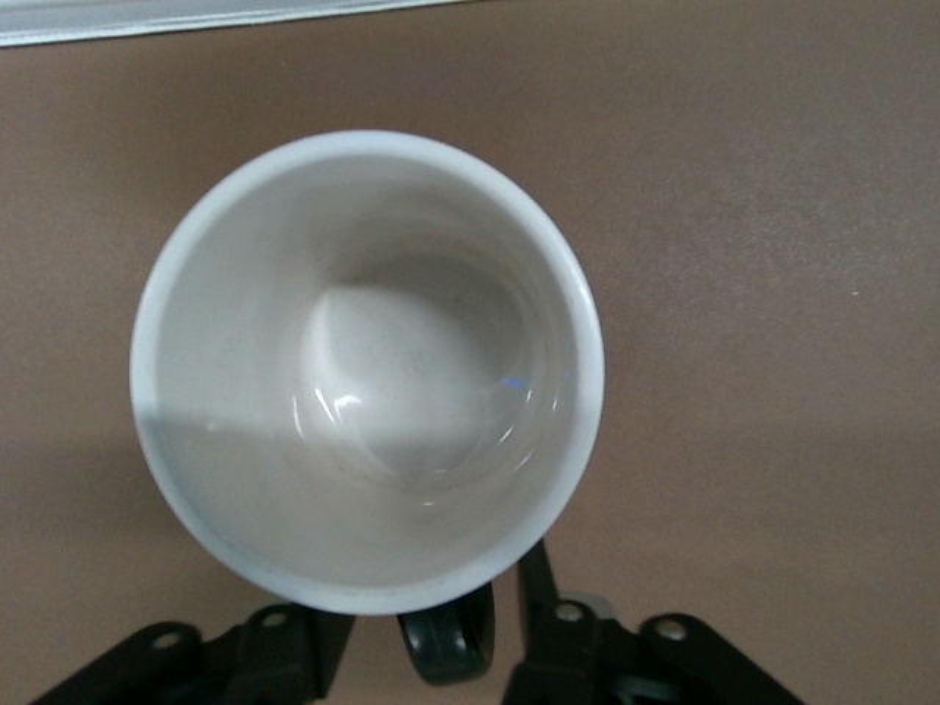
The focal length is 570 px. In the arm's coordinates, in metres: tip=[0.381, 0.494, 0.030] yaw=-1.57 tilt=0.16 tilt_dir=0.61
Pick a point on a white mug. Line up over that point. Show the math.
White mug: at (367, 351)
Going straight down, the gripper lands at: (436, 561)
Error right in the image ≈ -0.022 m
Error up in the image ≈ 0.061 m
Image right, in the arm's axes = (cos(yaw), sin(yaw)) = (cos(-1.57), sin(-1.57)) = (0.001, -1.000)
Image up, in the arm's axes = (-sin(yaw), cos(yaw)) = (1.000, 0.001)
Move = error right × image right + error up × image up = -0.022 × (0.001, -1.000) + 0.061 × (1.000, 0.001) = (0.061, 0.022) m
New position = tip + move = (0.381, 0.494) + (0.061, 0.022) = (0.442, 0.516) m
Distance to move = √(0.061² + 0.022²) = 0.065 m
Lined up before moving (within 0.02 m)? 0.065 ≥ 0.02, so no
